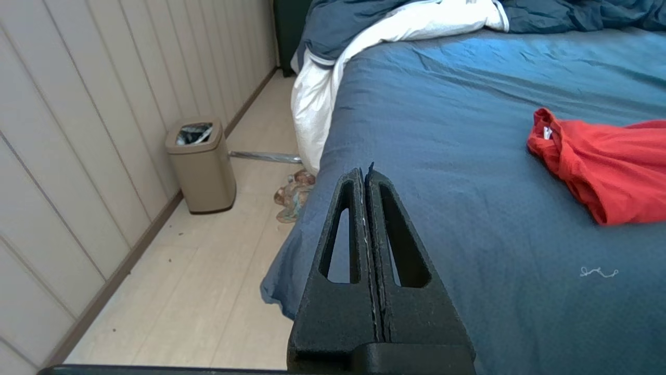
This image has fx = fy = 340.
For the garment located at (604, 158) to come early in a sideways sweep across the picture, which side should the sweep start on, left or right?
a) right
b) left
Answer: a
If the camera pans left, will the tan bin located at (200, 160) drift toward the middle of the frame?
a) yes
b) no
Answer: a
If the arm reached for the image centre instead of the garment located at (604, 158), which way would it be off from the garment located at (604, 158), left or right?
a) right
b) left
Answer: b
